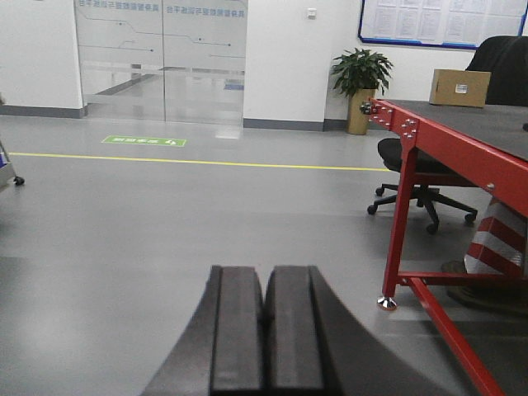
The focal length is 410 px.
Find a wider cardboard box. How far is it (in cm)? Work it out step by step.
Location: (455, 87)
Endpoints: (432, 86), (487, 89)
Apparent size = √((487 - 432)² + (89 - 86)²) = 55 px
True size ≈ 22.4 cm
Depth = focal length · true size / apparent size = 410 · 22.4 / 55 = 167.0 cm
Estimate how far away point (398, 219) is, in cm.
153.9
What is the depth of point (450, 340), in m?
1.289
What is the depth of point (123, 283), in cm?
168.4
